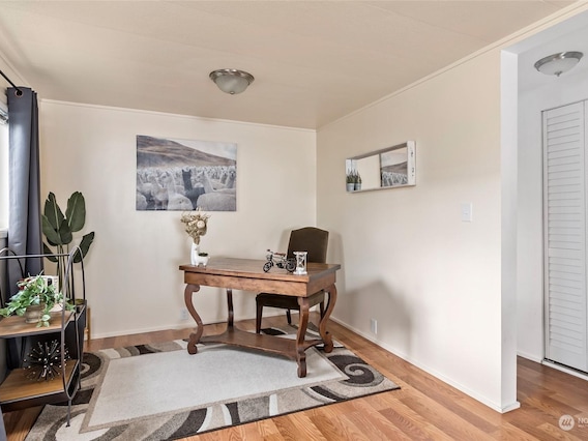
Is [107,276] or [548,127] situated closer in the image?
[548,127]

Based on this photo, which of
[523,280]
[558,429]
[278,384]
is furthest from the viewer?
[523,280]

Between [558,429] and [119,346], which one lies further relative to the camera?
[119,346]

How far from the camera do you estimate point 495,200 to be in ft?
7.44

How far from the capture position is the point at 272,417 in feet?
7.23

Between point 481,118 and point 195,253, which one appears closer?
point 481,118

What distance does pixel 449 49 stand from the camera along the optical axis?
91.7 inches

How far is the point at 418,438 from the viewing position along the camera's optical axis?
1985 millimetres

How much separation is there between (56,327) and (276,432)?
53.1 inches

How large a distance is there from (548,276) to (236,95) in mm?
3094

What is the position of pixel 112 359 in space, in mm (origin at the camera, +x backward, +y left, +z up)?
(-3080, 1504, -1154)

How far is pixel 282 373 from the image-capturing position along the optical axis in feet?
9.10

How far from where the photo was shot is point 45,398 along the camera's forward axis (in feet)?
6.76

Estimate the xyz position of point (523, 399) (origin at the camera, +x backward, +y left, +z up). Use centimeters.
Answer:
(-238, -152, -118)

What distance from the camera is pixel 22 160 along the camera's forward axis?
260 cm

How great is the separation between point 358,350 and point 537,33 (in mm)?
2652

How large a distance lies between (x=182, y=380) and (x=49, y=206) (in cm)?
194

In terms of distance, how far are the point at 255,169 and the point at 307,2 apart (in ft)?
8.43

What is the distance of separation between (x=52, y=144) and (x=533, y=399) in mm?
4444

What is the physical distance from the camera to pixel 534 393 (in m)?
2.46

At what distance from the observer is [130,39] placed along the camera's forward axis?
223 centimetres

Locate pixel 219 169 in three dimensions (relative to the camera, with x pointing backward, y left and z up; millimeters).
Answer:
(-4107, 822, 571)

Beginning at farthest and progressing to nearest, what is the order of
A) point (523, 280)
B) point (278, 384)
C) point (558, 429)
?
point (523, 280) > point (278, 384) > point (558, 429)
